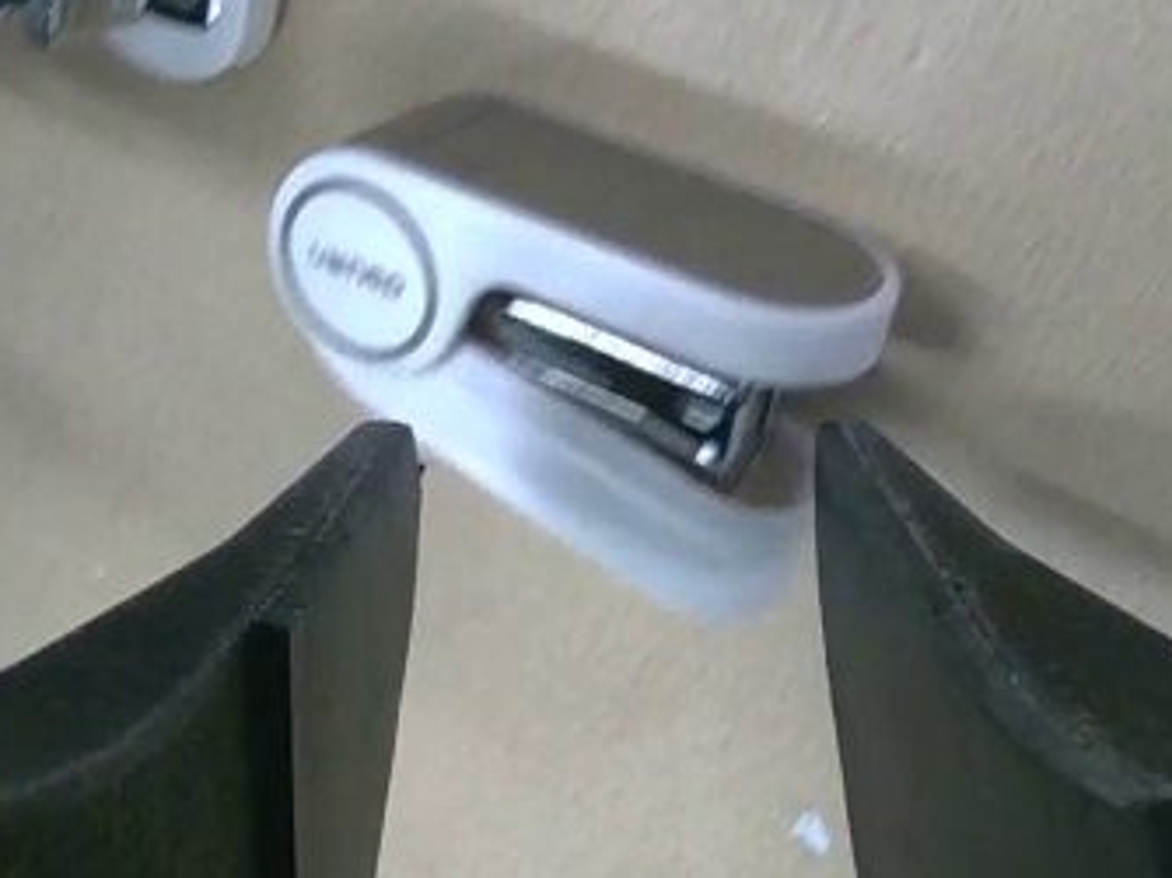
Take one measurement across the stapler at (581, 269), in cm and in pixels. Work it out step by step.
Real size ≈ 4.0 cm
Opposite edges: (489, 489), (633, 147)
Size in pixels = √((633 - 489)² + (489 - 147)²) = 371 px
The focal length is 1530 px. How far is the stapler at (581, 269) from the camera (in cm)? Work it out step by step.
Depth = focal length × real size / size in pixels = 1530 × 4.0 / 371 = 16.5 cm
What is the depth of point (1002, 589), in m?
0.099
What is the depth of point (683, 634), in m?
0.194
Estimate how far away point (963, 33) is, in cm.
15.2
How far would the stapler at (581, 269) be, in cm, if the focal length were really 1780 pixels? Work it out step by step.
Depth = focal length × real size / size in pixels = 1780 × 4.0 / 371 = 19.2 cm
